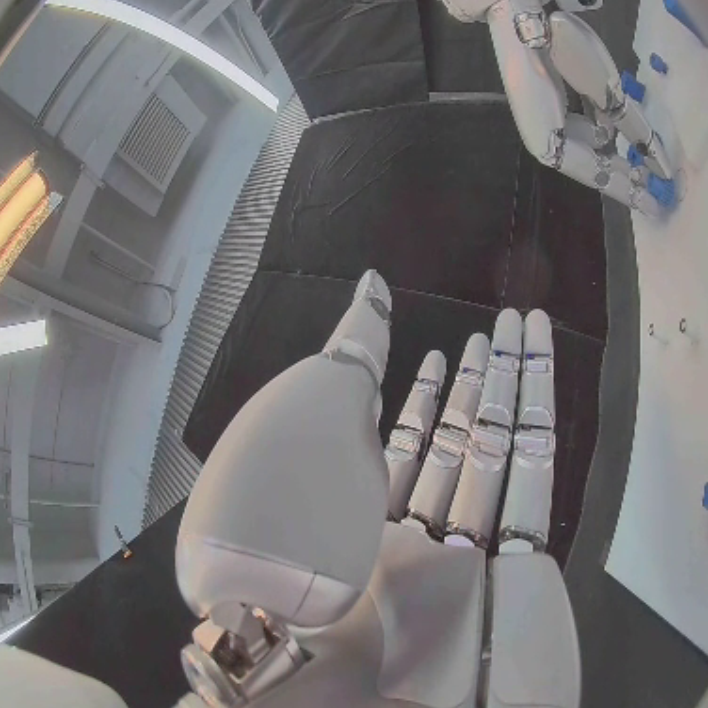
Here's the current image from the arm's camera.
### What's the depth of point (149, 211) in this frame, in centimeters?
around 131.9 cm

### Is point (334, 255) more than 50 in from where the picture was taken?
nope

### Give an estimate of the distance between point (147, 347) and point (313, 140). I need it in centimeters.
around 141.3 cm

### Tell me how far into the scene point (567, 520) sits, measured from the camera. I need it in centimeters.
around 43.0 cm

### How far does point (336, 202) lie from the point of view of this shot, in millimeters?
around 974 mm

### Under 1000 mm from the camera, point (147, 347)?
nope

